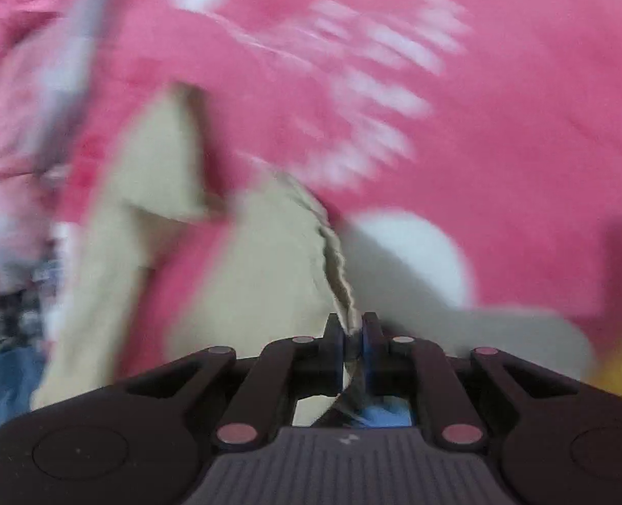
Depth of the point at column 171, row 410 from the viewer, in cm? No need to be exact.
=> Approx. 6 centimetres.
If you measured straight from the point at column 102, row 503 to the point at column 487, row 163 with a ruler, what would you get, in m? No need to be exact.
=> Approx. 0.20 metres.
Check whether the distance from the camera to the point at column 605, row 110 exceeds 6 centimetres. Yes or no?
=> Yes.
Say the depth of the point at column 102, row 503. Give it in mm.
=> Approx. 42 millimetres.
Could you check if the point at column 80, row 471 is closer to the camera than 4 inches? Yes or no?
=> Yes.
